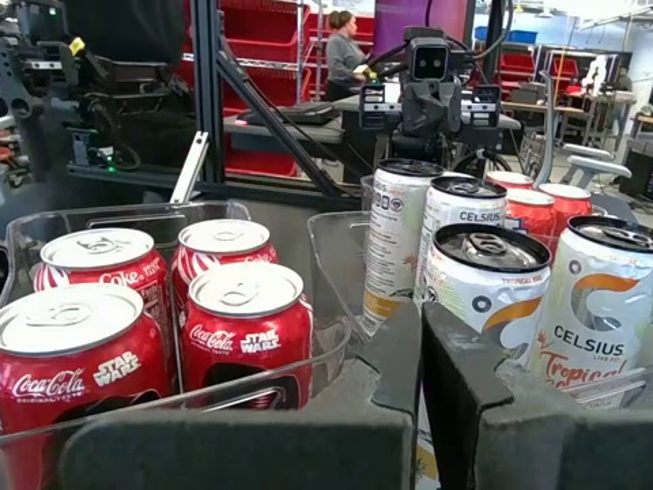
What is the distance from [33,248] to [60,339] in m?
0.179

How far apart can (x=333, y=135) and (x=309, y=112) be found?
0.268 metres

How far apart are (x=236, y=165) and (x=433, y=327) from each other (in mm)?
959

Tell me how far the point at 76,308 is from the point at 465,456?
0.618 ft

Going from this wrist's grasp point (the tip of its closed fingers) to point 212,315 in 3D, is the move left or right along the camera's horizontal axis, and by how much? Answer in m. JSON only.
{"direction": "left", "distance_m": 0.075}

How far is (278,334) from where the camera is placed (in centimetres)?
21.0

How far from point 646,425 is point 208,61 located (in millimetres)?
836

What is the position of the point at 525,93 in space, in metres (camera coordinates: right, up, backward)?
(1.652, 1.260, -3.482)

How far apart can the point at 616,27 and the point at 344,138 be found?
4138mm

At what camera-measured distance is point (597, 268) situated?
226 millimetres

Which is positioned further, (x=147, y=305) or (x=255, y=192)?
(x=255, y=192)

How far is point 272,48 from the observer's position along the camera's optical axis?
8.751 feet

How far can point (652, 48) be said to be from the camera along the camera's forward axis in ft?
12.302

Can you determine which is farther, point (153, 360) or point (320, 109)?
point (320, 109)

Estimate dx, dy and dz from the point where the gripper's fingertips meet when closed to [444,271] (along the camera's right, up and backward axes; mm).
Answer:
(32, 7, -89)

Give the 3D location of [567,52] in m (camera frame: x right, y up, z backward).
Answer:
(2.246, 1.797, -3.859)

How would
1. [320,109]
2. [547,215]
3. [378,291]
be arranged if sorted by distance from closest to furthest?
[378,291] < [547,215] < [320,109]

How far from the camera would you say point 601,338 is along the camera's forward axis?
0.236 meters

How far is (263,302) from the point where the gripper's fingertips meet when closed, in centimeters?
12.0

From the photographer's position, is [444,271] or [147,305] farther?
[147,305]

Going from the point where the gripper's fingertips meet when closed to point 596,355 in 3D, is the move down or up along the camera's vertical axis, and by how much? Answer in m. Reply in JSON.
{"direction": "down", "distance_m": 0.046}

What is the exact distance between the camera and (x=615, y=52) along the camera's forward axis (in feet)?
12.567

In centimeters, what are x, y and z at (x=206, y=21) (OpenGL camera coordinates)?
(-19.6, 36.9, -74.7)

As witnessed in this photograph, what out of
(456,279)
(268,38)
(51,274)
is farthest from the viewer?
(268,38)

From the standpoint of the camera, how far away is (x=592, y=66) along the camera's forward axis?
3801 millimetres

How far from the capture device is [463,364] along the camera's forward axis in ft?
0.230

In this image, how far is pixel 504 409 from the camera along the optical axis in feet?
0.185
